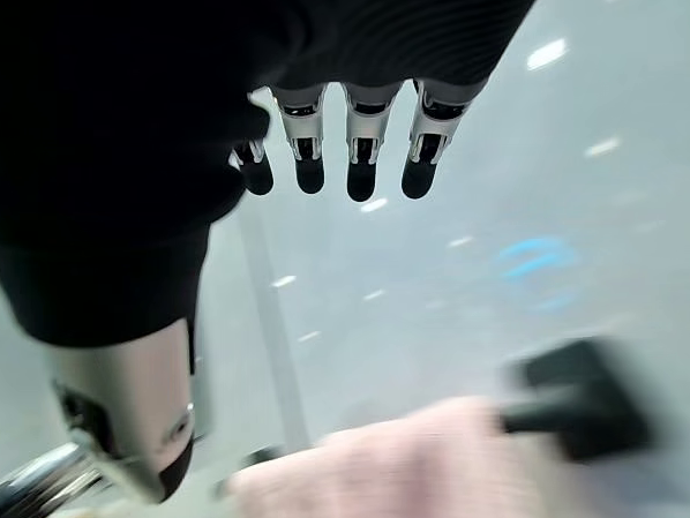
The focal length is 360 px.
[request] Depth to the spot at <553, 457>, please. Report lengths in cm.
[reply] 22.5 cm
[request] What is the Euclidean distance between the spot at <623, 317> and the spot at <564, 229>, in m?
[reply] 0.081 m
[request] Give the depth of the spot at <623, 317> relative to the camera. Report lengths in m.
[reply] 0.257 m
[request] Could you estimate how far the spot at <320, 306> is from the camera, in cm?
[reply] 50.8 cm
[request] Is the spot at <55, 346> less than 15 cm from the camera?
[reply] yes
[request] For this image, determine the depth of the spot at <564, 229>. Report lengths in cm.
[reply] 30.2 cm
